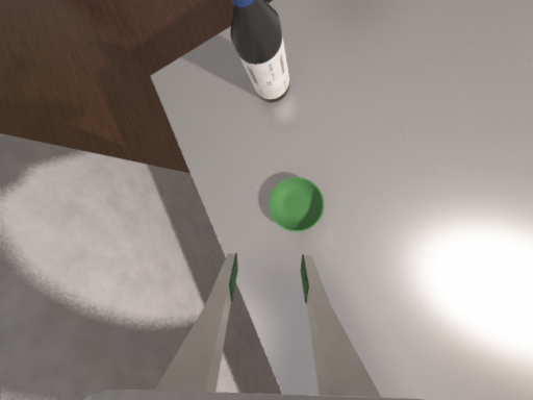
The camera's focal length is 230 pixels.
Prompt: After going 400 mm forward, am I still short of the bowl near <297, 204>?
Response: No

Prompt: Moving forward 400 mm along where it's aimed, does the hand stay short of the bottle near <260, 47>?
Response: No

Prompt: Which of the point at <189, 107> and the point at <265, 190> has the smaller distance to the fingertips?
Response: The point at <265, 190>

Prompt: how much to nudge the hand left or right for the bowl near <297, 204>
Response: Right 50 mm

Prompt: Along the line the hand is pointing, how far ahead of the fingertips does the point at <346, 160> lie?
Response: Approximately 293 mm

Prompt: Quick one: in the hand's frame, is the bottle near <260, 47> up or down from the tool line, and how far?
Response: Up 137 mm

